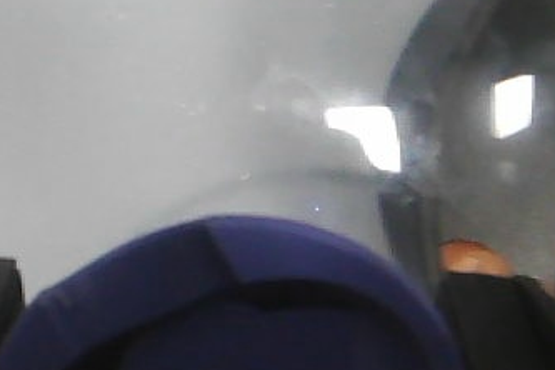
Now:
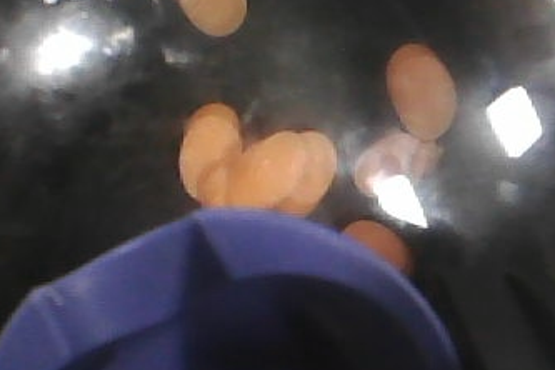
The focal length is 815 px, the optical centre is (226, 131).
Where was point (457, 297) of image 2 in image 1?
on the gripper
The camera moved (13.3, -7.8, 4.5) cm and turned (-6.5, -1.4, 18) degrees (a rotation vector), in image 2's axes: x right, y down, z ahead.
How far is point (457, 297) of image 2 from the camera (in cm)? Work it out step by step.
Same point in image 1: it moves with the camera, so can't triangulate
Depth by eye ≈ 10.2 cm
